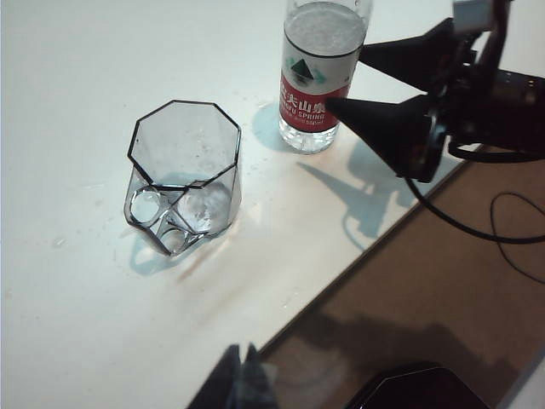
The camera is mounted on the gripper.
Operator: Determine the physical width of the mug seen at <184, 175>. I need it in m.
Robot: It's about 0.079 m across.
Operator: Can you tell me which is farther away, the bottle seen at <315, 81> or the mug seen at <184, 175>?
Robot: It would be the mug.
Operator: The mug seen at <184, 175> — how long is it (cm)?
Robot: That's around 13.2 cm.
